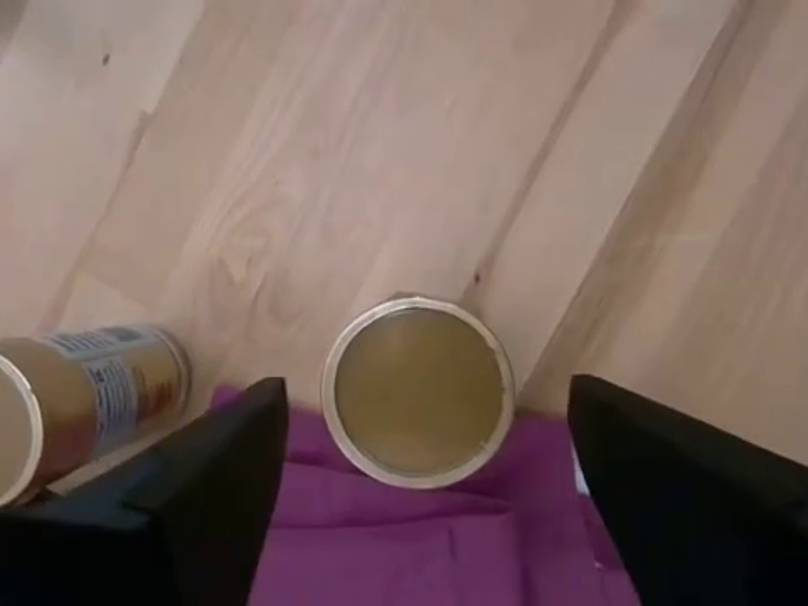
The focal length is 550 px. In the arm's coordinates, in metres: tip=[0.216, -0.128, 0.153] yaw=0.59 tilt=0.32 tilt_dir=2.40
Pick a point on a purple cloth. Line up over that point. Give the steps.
Purple cloth: at (382, 547)
Spot straight below the gripper: (418, 364)
Offset right in the image ≈ -0.016 m
Offset up in the image ≈ -0.093 m
Image right, in the arm's axes = (cos(yaw), sin(yaw)) = (cos(0.59), sin(0.59)) = (0.831, 0.556)
Image up, in the arm's axes = (-sin(yaw), cos(yaw)) = (-0.556, 0.831)
Move = offset right × image right + offset up × image up = -0.016 × (0.831, 0.556) + (-0.093) × (-0.556, 0.831) = (0.038, -0.086) m
Target = tip + move = (0.216, -0.128) + (0.038, -0.086) = (0.254, -0.214) m
Length of the move = √(0.038² + (-0.086)²) = 0.094 m
Lined up before moving (within 0.02 m)? 0.094 ≥ 0.02, so no
